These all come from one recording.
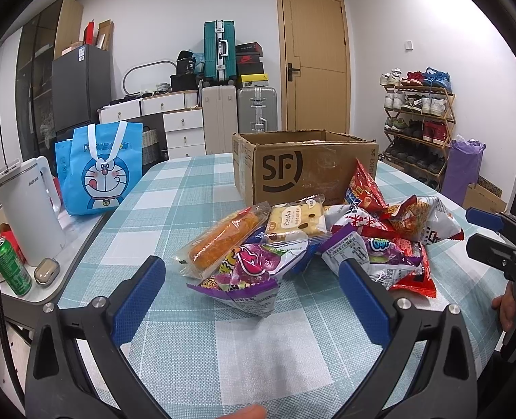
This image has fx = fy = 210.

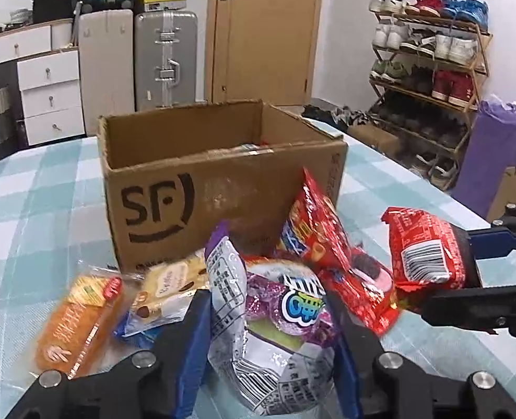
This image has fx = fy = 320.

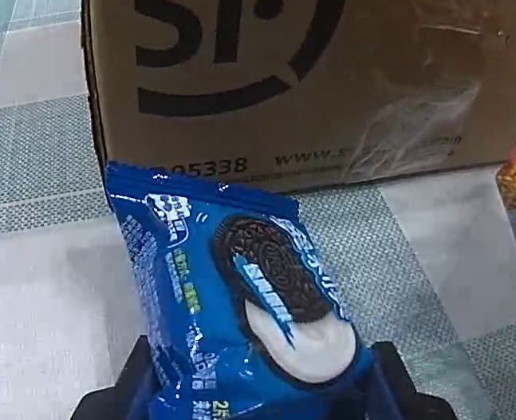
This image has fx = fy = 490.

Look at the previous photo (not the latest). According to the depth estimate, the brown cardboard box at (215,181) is twenty-two centimetres from the camera.
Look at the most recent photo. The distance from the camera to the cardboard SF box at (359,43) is twelve centimetres.
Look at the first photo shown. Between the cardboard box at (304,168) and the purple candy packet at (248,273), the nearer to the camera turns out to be the purple candy packet.
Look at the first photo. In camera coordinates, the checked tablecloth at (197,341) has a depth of fourteen centimetres.
